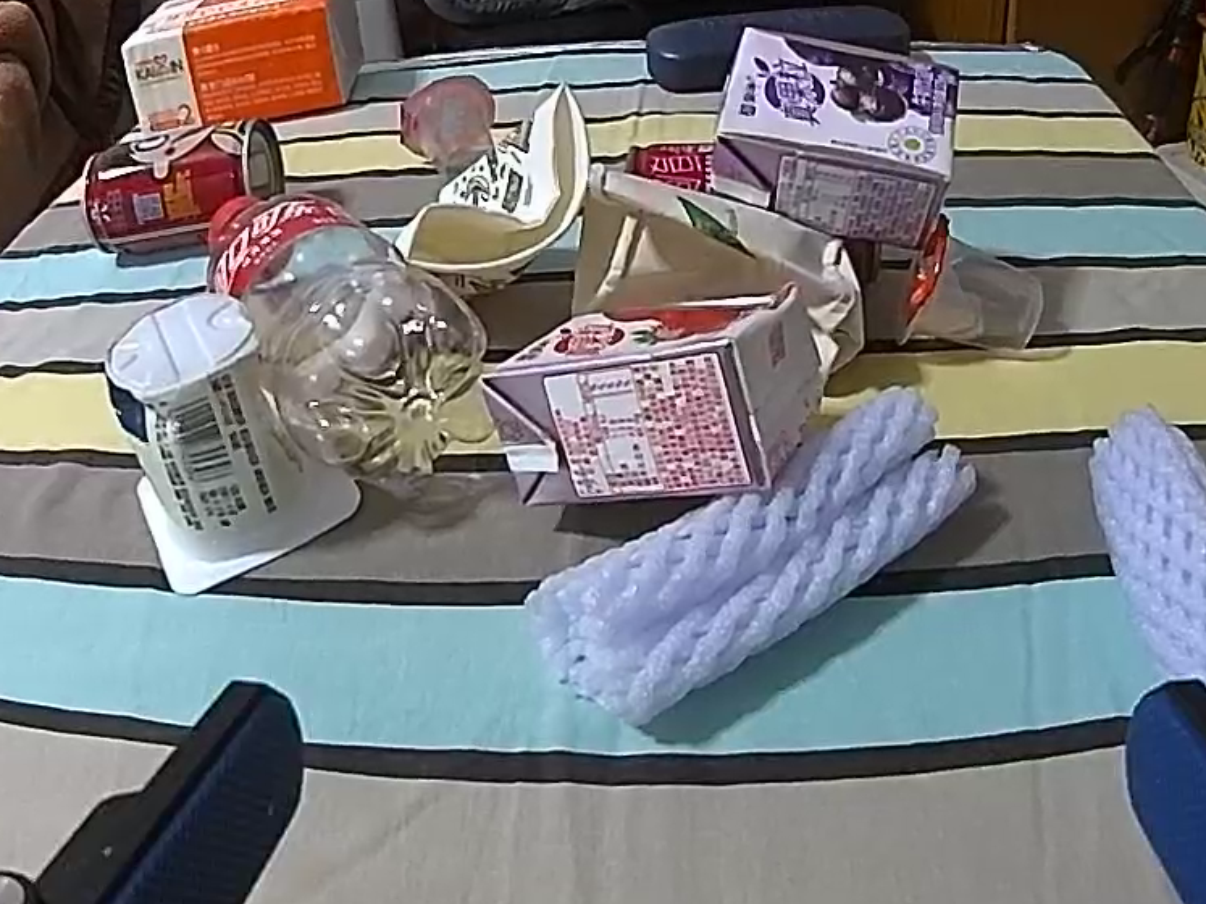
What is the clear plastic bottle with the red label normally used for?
It is normally used for holding a drink.

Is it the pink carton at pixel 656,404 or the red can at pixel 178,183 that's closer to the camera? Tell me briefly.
The pink carton, I think.

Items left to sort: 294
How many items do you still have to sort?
294 items

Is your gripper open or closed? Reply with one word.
Open

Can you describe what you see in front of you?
A table with a striped cloth is littered with empty packaging, including a plastic bottle, a can, drink cartons, a white cup and foam netting sleeves.

